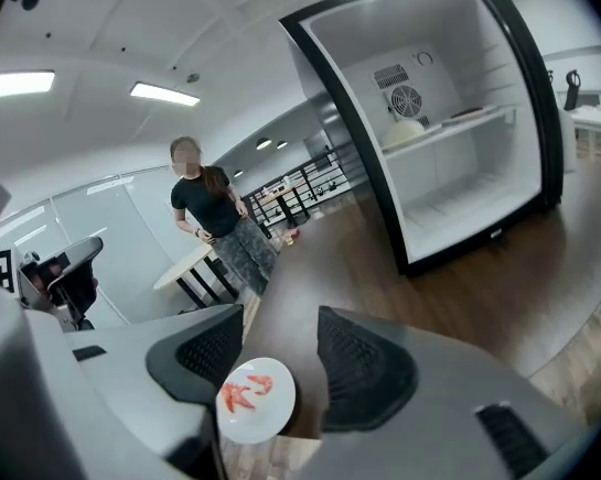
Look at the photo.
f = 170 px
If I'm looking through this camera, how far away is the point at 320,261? 20in from the camera.
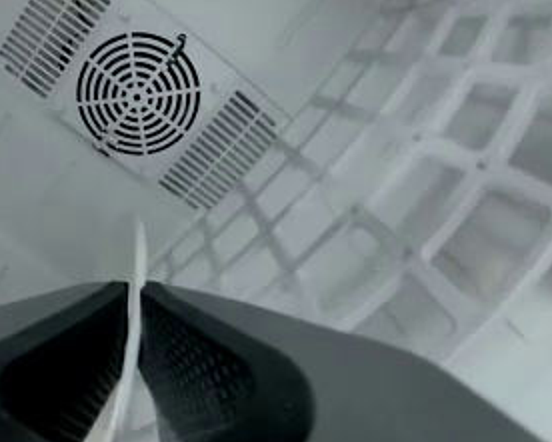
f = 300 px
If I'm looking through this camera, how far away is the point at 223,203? 9in from the camera.
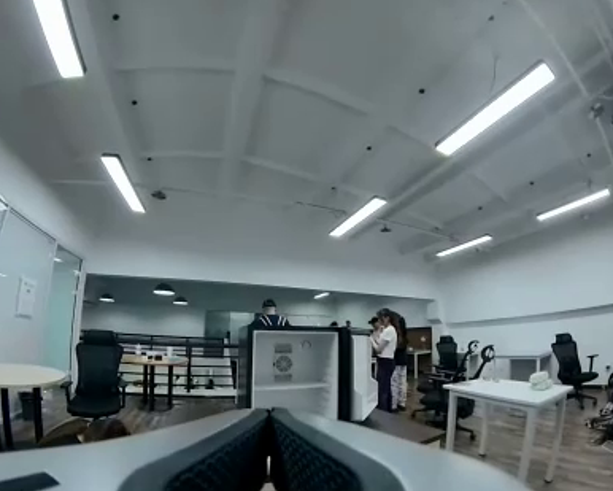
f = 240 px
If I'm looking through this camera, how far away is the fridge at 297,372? 43in from the camera.
